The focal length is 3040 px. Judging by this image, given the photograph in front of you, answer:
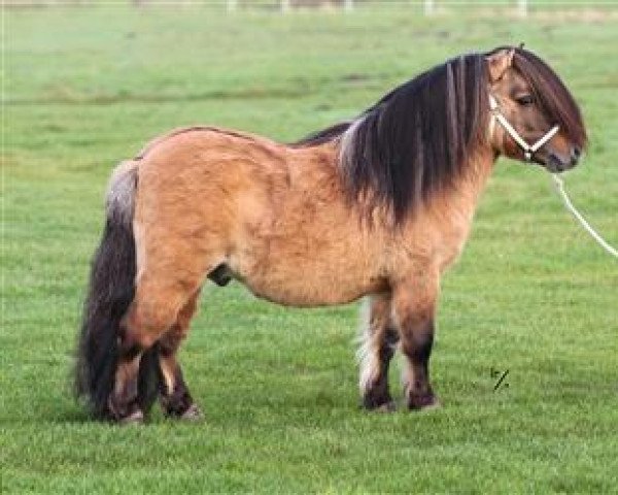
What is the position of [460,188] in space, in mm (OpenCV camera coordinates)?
(888, -346, 17781)

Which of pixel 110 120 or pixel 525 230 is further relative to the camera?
pixel 110 120

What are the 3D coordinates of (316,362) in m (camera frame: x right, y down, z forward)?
(0.05, 0.81, 21.36)

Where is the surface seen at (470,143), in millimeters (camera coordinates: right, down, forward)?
(943, -606, 17797)

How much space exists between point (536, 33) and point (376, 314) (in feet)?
199

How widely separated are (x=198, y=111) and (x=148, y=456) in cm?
4067

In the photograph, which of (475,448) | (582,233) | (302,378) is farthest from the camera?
(582,233)

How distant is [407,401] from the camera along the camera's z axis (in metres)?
18.1

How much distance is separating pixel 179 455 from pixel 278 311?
33.6 feet

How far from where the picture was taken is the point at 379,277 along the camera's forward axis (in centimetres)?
1762

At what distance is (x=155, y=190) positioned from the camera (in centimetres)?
1683

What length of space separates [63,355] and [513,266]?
921 cm

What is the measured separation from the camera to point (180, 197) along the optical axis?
1675cm

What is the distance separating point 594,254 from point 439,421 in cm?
1376

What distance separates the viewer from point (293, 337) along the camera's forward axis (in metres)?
23.2

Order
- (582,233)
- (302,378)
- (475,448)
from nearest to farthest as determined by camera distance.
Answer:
(475,448) → (302,378) → (582,233)

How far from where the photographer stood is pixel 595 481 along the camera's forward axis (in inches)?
574

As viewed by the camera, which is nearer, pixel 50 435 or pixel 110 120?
pixel 50 435

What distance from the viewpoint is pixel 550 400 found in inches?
734

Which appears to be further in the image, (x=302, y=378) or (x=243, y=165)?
(x=302, y=378)

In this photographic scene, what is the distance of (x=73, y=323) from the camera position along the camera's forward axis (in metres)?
24.1

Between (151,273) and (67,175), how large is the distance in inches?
1078

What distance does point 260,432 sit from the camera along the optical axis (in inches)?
654
